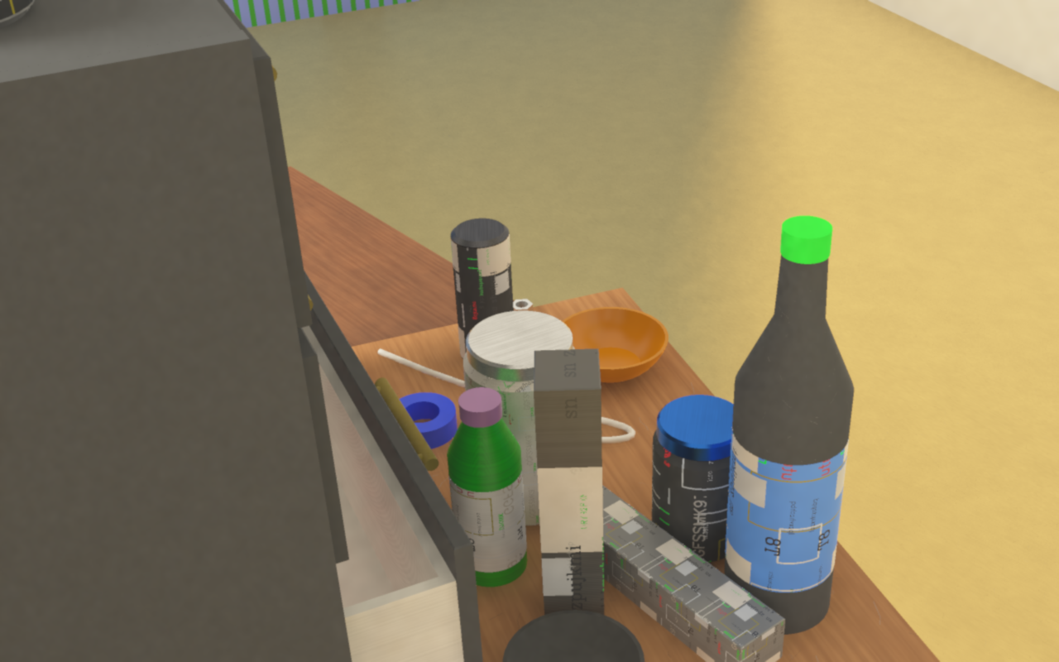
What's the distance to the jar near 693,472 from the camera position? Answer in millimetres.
897 mm
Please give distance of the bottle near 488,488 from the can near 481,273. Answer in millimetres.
289 mm
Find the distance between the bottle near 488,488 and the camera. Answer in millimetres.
888 mm
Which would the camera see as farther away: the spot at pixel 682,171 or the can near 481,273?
the spot at pixel 682,171
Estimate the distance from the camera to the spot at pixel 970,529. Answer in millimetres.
2049 mm
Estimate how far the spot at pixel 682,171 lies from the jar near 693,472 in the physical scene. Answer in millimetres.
2408 mm
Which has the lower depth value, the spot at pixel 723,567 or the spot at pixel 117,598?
the spot at pixel 117,598
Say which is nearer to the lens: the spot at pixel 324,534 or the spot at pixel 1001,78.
the spot at pixel 324,534
